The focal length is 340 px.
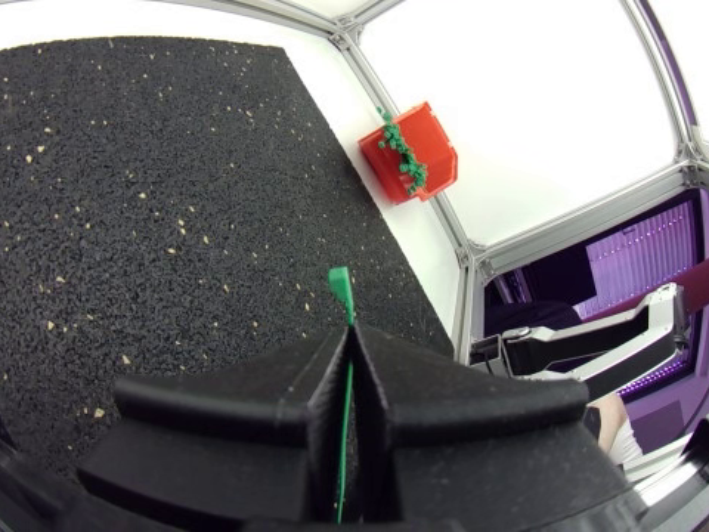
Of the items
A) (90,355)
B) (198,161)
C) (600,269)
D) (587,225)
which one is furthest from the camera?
(600,269)

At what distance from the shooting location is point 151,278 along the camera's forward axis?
0.595 ft

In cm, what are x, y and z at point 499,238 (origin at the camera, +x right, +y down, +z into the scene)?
(39.5, -6.9, 84.7)

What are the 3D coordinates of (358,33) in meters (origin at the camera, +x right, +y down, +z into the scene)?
(0.011, -0.577, 0.691)

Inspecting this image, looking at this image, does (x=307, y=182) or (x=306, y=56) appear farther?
(x=306, y=56)

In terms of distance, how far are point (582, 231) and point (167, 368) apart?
91.4 cm

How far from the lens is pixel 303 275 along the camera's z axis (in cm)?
30.8

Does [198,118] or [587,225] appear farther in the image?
[587,225]

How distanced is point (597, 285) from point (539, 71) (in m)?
2.48

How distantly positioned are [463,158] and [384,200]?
0.34 meters

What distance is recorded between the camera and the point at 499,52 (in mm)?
622

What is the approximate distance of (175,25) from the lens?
0.26 metres

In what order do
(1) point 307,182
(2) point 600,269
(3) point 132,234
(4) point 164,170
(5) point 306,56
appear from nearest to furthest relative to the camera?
1. (3) point 132,234
2. (4) point 164,170
3. (1) point 307,182
4. (5) point 306,56
5. (2) point 600,269

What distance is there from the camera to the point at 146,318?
0.17 metres

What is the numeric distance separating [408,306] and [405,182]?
0.21 meters

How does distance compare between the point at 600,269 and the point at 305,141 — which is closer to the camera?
the point at 305,141

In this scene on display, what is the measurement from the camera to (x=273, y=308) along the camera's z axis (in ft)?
0.86

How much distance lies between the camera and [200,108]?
0.26 meters

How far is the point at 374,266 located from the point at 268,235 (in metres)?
0.18

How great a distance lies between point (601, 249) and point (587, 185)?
82.05 inches

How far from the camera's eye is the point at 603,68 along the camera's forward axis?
54.1 cm

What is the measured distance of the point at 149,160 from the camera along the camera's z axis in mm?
201

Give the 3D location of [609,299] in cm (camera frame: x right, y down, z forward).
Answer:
(226.3, 34.3, 234.9)
